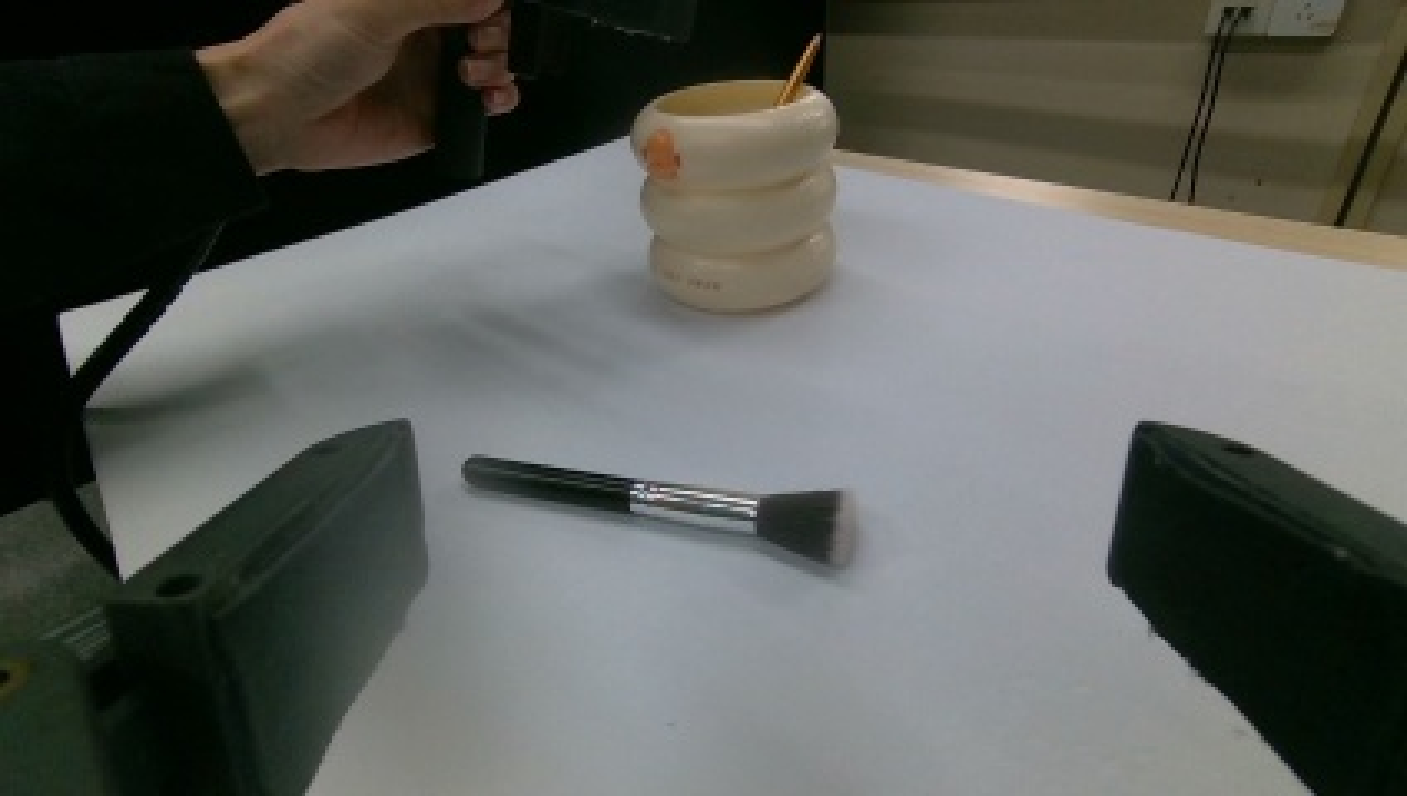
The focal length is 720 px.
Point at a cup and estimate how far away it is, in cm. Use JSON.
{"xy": [731, 147], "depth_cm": 32.3}
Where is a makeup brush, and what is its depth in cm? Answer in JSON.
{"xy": [804, 522], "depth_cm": 22.7}
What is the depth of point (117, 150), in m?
0.29
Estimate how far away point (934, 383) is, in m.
0.31
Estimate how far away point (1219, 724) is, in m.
0.17
